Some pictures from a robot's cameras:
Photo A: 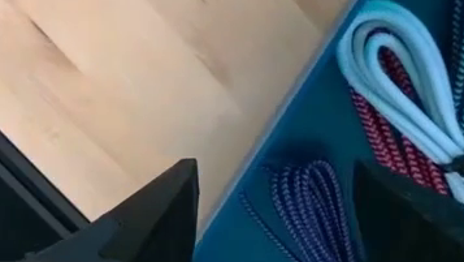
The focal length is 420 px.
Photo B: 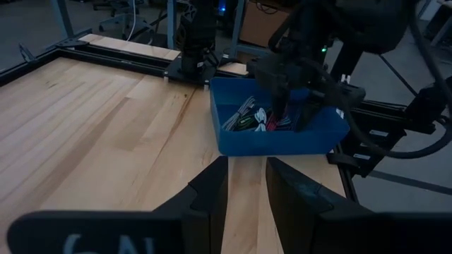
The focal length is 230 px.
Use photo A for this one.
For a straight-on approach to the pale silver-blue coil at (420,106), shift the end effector 0.051 m to the right and 0.003 m up.
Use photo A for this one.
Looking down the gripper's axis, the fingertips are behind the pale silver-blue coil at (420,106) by 0.041 m.
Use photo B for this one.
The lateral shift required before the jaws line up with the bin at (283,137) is 0.090 m to the right.
